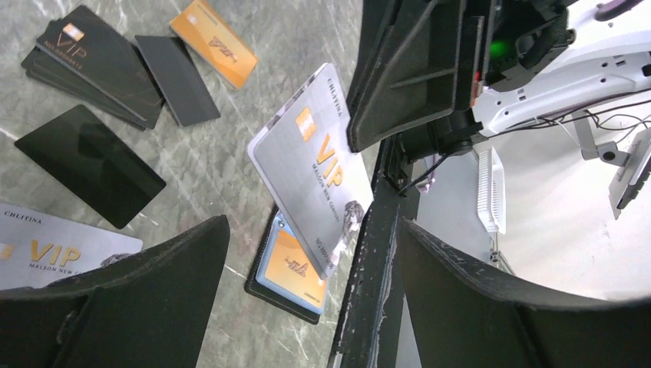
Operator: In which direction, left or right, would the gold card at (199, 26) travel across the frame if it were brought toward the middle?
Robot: right
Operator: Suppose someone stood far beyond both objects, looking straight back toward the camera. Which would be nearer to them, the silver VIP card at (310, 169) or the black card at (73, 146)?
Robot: the black card
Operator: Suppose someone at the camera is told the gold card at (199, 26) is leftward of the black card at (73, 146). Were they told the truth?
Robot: no
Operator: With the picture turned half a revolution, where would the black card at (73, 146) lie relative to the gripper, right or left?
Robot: right
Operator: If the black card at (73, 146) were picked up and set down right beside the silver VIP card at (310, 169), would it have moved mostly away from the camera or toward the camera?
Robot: toward the camera
